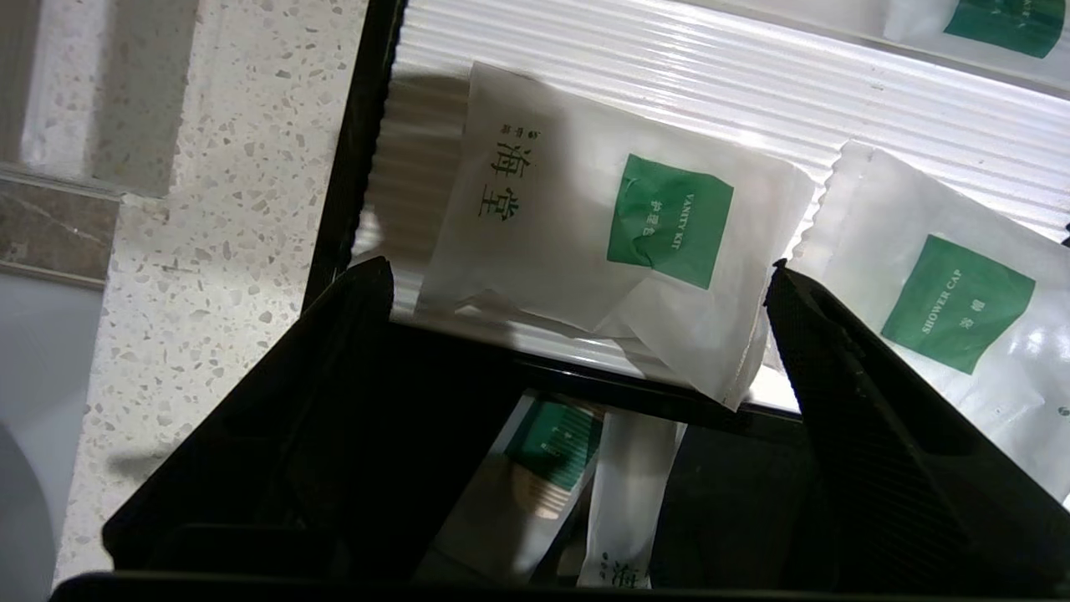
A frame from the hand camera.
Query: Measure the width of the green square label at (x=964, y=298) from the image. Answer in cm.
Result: 2.9 centimetres
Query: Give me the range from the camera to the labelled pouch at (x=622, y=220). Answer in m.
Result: 0.153 metres
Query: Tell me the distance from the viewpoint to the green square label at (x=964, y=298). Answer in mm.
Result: 149 millimetres
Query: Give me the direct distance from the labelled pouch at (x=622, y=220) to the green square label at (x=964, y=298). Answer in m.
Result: 0.097 metres
